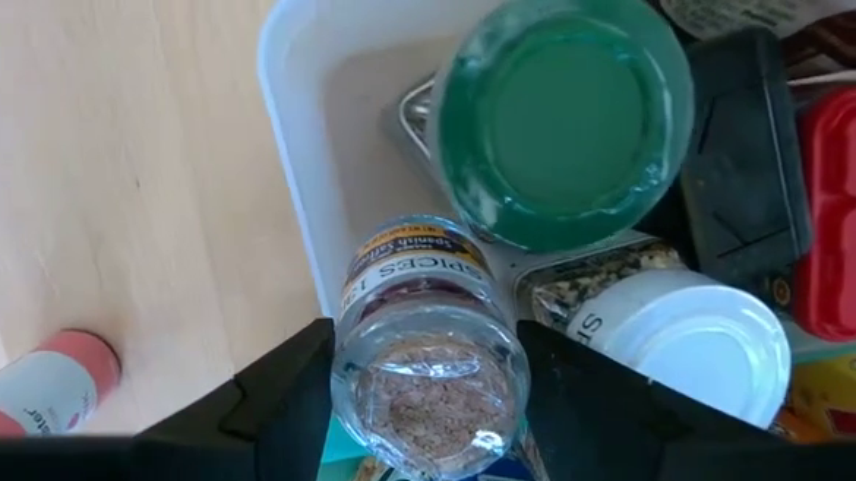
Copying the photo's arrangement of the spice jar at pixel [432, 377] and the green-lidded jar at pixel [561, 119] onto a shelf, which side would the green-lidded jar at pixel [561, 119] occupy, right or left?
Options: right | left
right
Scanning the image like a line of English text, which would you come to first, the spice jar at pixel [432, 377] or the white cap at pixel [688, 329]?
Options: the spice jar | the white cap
the spice jar
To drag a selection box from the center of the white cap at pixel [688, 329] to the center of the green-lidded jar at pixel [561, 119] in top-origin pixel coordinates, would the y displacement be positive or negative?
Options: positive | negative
negative
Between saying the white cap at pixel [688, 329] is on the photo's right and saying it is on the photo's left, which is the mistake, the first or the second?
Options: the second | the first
the second
